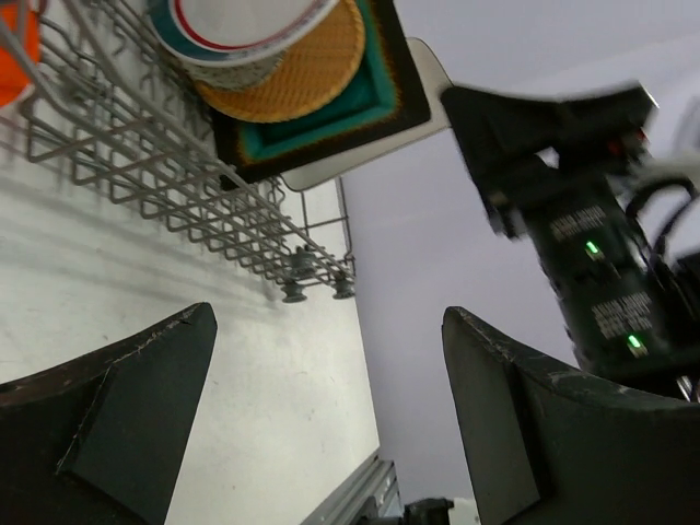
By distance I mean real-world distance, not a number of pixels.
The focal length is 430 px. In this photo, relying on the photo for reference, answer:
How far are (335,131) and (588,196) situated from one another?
0.743ft

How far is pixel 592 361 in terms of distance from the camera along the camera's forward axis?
253 mm

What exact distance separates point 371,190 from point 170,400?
0.908 metres

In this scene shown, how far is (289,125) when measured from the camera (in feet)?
1.367

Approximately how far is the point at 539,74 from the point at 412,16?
0.338 metres

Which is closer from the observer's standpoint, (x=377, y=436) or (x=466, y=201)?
(x=377, y=436)

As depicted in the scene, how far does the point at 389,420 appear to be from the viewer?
2.921 feet

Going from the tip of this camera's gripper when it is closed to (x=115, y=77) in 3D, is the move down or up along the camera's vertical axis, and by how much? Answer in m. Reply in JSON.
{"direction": "up", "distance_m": 0.095}

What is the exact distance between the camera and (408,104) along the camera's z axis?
15.19 inches

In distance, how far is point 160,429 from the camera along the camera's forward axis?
0.107 metres

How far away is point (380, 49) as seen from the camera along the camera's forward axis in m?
0.405

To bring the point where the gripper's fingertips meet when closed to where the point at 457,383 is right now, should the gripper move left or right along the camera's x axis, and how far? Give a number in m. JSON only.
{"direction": "right", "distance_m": 0.040}

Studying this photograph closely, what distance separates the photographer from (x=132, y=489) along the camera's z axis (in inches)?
3.70

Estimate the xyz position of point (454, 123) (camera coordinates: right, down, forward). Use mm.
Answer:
(75, -95, 283)

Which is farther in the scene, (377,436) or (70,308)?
(377,436)

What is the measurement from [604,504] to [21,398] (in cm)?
9.0

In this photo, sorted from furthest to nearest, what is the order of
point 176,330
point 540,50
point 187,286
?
point 540,50
point 187,286
point 176,330

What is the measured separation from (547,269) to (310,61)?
0.294 meters

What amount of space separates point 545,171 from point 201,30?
30.1 cm

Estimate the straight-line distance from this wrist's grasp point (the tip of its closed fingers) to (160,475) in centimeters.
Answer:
6.9

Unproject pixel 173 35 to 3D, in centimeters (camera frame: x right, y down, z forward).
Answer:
(-14.3, -19.6, 36.0)

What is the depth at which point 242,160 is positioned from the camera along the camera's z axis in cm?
41.8

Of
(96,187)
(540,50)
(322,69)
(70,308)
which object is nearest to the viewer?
(70,308)

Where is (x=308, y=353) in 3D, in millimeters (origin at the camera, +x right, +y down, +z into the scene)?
(-44, 118, 583)

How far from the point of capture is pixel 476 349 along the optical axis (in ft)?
0.361

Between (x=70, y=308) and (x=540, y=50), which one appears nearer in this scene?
(x=70, y=308)

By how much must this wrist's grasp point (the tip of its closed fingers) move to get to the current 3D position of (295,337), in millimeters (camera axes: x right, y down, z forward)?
(-54, 74, 402)
